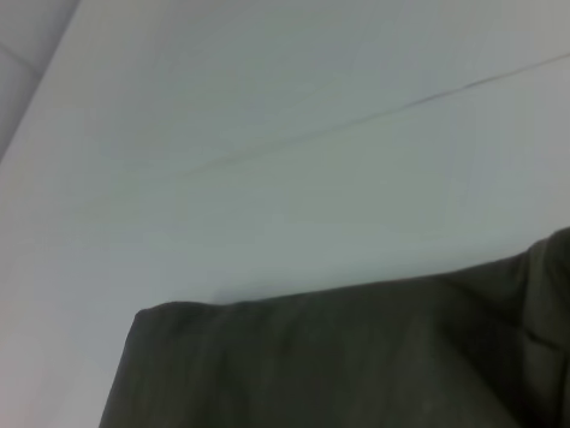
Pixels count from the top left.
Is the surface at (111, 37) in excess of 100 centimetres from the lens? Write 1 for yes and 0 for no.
0
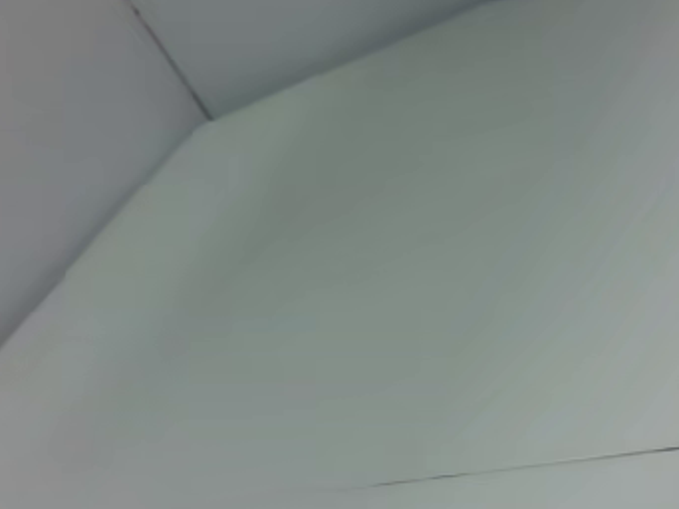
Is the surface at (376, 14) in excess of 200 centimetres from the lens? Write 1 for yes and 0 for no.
0
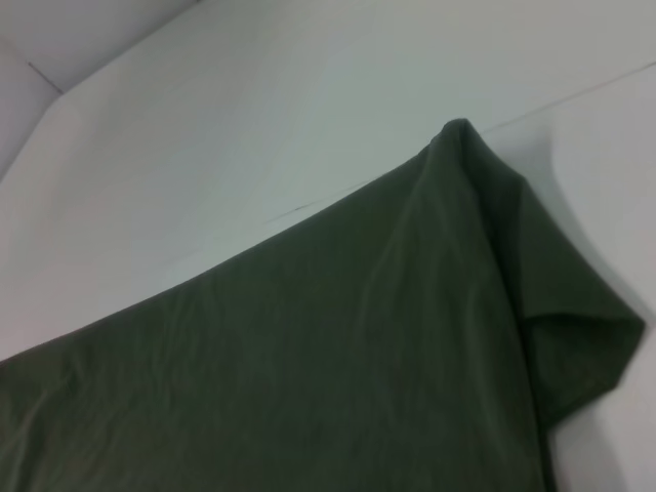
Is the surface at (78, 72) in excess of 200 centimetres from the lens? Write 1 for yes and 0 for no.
0
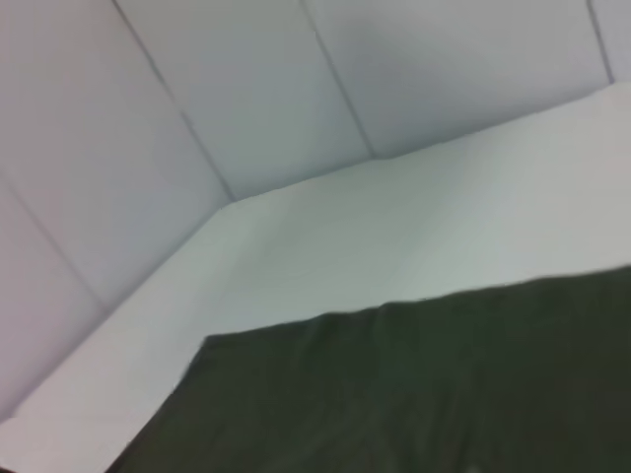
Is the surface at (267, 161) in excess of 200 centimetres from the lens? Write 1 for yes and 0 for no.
0
